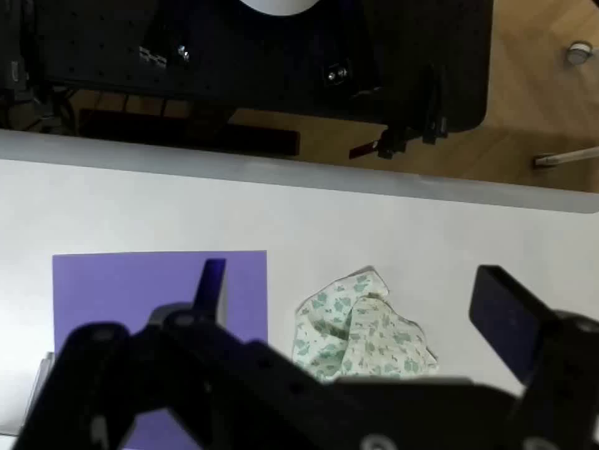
**Question:** Which has the larger distance to the camera, the point at x=586, y=362 or the cloth @ x=364, y=330?
**Answer:** the cloth @ x=364, y=330

**Question:** Estimate how far from the lens the point at x=558, y=167 is. Don't use digits.
**Answer:** seventy-one inches

**Question:** the depth at the point at x=446, y=220? Don't use digits.
**Answer:** twenty-seven inches

**Question:** The point at x=445, y=384 to the cloth @ x=364, y=330, how far? Don't use digits.
**Answer:** twenty inches

**Question:** By how much does the camera's distance to the point at x=576, y=207 exceed its distance to the point at x=53, y=174? Don't use digits.
**Answer:** nine inches

**Question:** Which of the point at x=284, y=56 and the point at x=445, y=384 is at the front, depth-wise?
**Answer:** the point at x=445, y=384

